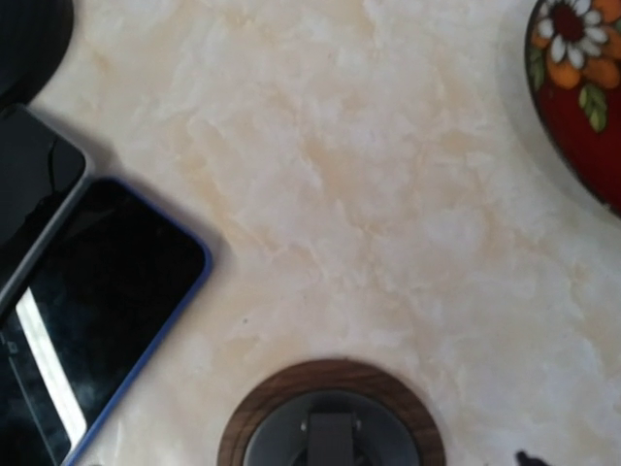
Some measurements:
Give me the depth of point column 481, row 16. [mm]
234 mm

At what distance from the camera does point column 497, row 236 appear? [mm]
211 mm

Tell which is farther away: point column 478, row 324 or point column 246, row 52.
point column 246, row 52

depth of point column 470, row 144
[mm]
220 mm

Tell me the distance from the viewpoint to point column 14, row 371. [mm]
196 mm

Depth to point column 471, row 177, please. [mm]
217 mm

